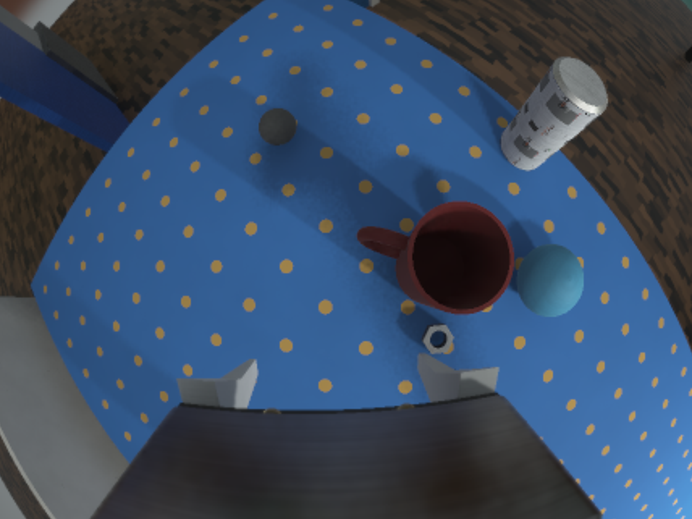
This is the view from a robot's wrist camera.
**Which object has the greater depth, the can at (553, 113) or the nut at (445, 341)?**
The nut

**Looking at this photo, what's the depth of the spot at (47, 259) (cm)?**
34.6 cm

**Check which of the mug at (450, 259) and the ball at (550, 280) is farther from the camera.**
The mug

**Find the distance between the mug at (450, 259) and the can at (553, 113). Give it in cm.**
16.2 cm

